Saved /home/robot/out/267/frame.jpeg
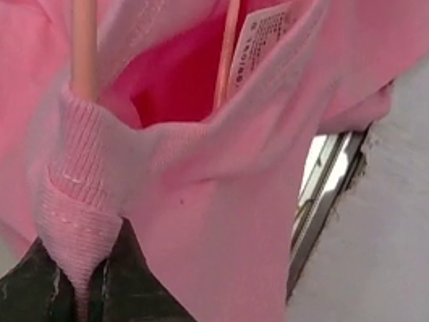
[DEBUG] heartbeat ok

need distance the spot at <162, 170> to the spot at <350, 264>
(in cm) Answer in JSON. {"value_cm": 25.1}
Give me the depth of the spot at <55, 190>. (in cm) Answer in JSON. {"value_cm": 10.5}
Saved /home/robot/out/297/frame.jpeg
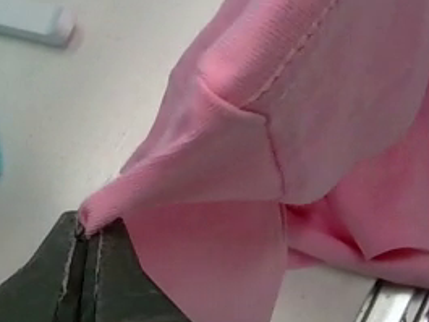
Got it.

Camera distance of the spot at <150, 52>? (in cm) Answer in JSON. {"value_cm": 55.3}
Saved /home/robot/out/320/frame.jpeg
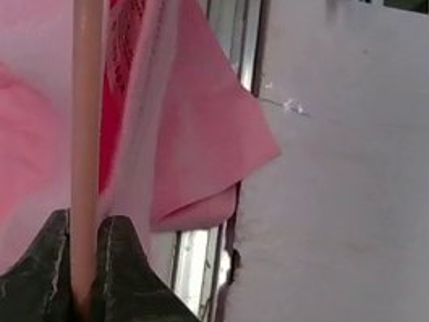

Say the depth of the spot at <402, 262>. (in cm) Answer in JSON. {"value_cm": 47.4}
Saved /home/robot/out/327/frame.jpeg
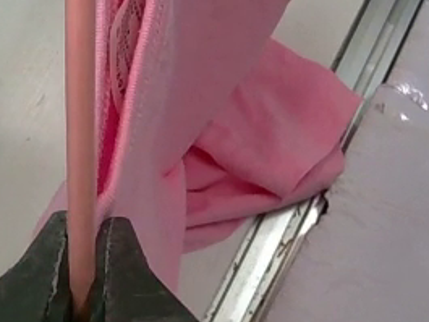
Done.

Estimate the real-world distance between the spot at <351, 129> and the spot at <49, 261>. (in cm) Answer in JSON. {"value_cm": 45.6}
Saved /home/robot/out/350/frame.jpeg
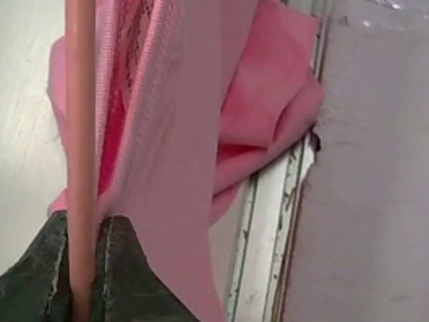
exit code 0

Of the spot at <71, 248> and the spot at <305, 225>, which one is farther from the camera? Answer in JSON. {"value": "spot at <305, 225>"}
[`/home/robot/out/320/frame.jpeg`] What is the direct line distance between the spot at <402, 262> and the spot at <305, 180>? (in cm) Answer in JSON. {"value_cm": 8.9}
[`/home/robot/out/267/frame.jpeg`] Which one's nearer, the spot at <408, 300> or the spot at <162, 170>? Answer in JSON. {"value": "spot at <162, 170>"}
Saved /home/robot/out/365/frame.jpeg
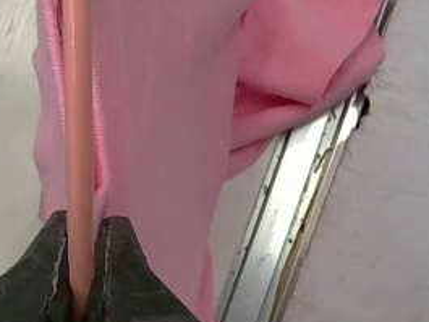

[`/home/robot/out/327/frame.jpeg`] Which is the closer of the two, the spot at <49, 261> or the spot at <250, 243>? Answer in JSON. {"value": "spot at <49, 261>"}
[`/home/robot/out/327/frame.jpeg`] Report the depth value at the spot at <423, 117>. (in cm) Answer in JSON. {"value_cm": 54.5}
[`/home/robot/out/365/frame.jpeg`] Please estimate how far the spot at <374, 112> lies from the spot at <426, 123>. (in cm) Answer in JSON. {"value_cm": 3.2}
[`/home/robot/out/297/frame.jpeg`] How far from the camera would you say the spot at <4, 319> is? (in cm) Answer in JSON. {"value_cm": 8.2}
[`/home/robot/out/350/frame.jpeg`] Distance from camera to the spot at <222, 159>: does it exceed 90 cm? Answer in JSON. {"value": false}
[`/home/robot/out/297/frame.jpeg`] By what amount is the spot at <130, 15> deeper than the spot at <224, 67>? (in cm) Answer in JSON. {"value_cm": 45.8}
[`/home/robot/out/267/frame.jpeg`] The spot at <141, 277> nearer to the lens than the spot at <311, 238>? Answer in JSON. {"value": true}
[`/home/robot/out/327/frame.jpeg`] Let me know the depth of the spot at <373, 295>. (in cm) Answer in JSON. {"value_cm": 50.1}
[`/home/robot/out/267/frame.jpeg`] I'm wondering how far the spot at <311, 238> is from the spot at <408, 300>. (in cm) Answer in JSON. {"value_cm": 6.5}
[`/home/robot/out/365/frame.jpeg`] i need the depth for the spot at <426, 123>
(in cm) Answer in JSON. {"value_cm": 42.8}
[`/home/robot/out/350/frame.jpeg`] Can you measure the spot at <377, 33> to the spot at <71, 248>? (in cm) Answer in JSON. {"value_cm": 42.0}
